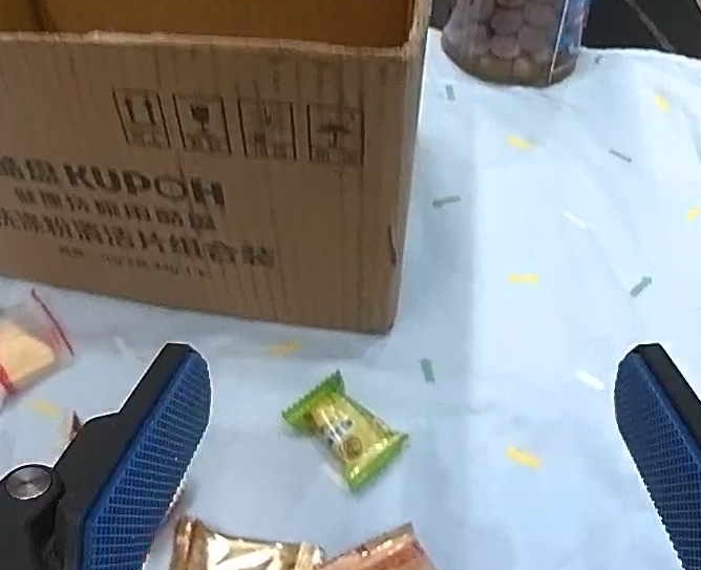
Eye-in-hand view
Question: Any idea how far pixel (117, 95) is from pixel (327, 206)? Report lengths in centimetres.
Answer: approx. 8 cm

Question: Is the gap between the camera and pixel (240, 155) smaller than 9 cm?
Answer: no

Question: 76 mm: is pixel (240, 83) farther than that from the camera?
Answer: yes

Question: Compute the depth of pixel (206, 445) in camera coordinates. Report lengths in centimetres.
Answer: approx. 26 cm

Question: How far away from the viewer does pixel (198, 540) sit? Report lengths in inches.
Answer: approx. 9 in

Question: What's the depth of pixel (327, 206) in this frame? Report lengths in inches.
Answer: approx. 9 in

